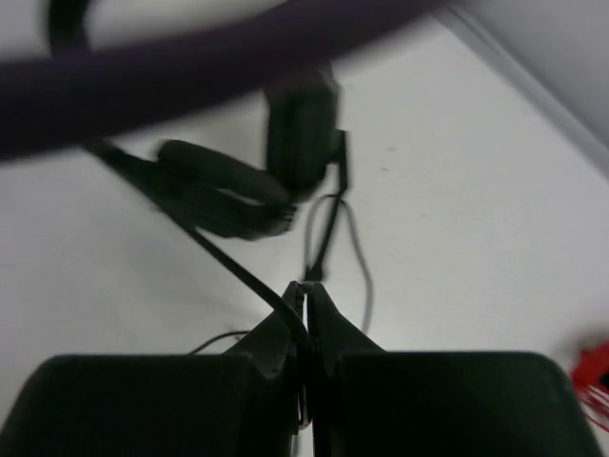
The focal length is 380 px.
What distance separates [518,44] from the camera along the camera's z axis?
1.638 feet

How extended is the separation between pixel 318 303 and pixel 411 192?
0.348 m

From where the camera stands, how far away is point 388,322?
0.409 metres

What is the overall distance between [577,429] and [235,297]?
37.3cm

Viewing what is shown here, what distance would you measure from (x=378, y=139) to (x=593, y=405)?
376 mm

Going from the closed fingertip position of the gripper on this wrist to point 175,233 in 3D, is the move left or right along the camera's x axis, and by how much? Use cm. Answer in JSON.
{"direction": "left", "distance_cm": 13.4}

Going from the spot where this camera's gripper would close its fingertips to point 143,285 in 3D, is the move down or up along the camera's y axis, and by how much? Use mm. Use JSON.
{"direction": "down", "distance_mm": 31}

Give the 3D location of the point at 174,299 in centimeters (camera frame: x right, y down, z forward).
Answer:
(-13.4, 6.9, 37.6)

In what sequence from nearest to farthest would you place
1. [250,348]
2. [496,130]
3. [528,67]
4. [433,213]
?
[250,348]
[433,213]
[496,130]
[528,67]

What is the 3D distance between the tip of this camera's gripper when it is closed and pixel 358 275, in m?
0.269

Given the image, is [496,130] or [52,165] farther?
[496,130]

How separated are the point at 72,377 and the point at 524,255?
503mm

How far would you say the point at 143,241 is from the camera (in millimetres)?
378

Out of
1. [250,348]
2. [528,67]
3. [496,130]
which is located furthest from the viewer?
[528,67]

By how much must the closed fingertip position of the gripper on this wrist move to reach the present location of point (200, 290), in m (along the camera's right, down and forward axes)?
(-0.108, 0.037, 0.233)

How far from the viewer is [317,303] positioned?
11.3 centimetres

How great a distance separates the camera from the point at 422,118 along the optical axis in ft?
1.475

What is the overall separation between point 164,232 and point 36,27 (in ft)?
0.837

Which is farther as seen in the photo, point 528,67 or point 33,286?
point 528,67

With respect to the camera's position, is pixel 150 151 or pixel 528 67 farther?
pixel 528 67

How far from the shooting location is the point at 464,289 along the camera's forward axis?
0.429 metres

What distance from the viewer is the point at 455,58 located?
1.542ft

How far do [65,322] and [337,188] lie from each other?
0.306m

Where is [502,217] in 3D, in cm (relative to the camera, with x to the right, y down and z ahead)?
(23.7, -1.7, 45.0)

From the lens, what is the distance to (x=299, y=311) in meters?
0.106

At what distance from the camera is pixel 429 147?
17.57 inches

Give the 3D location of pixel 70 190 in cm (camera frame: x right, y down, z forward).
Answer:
(-23.8, -4.1, 37.3)
